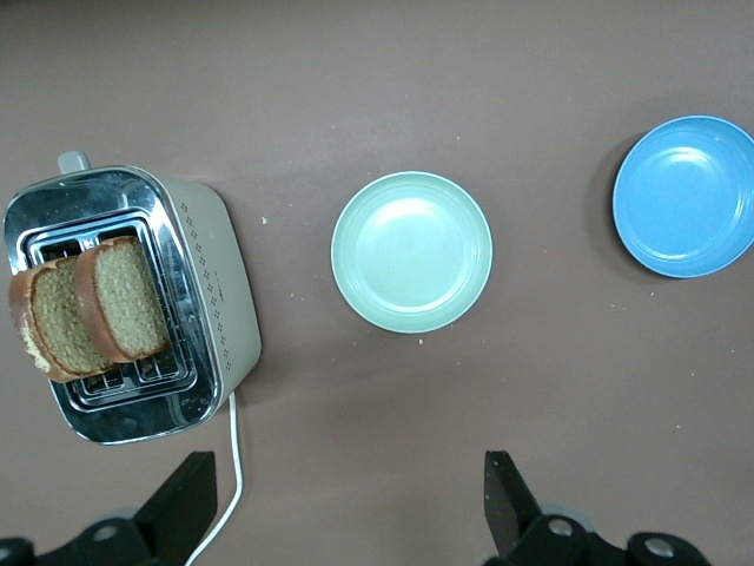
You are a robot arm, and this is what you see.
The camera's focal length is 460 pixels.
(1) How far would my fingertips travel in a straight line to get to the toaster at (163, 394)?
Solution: 31.8 centimeters
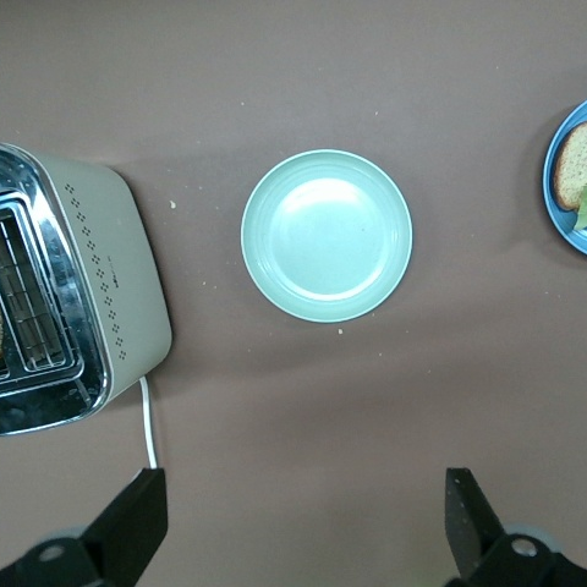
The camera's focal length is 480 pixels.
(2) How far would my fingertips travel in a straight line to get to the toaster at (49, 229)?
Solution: 34.6 centimeters
